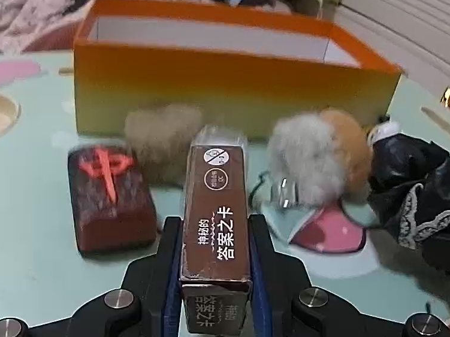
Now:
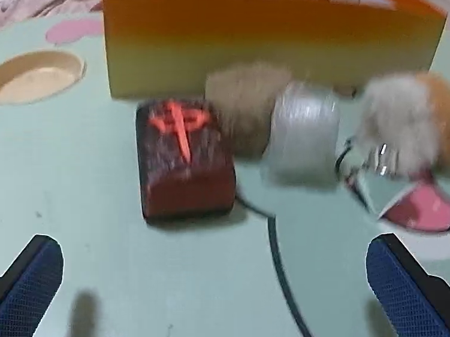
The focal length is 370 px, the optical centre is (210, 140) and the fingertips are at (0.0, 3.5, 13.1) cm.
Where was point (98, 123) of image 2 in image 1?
[33, 165]
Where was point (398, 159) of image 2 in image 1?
[299, 190]
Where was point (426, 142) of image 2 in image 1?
[332, 174]
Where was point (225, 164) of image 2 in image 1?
[146, 203]
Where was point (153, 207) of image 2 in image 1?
[86, 242]
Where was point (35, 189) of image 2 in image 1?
out of view
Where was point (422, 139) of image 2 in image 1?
[327, 171]
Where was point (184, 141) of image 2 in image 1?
[110, 183]
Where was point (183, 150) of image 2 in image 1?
[109, 192]
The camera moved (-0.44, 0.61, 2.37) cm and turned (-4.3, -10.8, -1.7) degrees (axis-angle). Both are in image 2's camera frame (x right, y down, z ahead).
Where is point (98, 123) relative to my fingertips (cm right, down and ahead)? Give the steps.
In image 1: (33, 165)
Lens distortion: too large to triangulate
Estimated depth ≈ 21.1 cm
Right of the camera ≈ -6.6 cm
Down from the camera ≈ -1.1 cm
Offset = (right, down, depth) - fingertips = (-6.6, -1.1, 21.1) - (0.0, 3.5, 13.1) = (-6.6, -4.6, 8.0) cm
Between the fingers? no
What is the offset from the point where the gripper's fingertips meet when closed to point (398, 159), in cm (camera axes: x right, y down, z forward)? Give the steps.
In image 1: (299, 190)
Lens distortion: too large to triangulate
Estimated depth ≈ 18.1 cm
Right of the camera ≈ 10.1 cm
Down from the camera ≈ 1.0 cm
Offset = (right, down, depth) - fingertips = (10.1, 1.0, 18.1) - (0.0, 3.5, 13.1) = (10.1, -2.5, 5.0) cm
Between the fingers? no
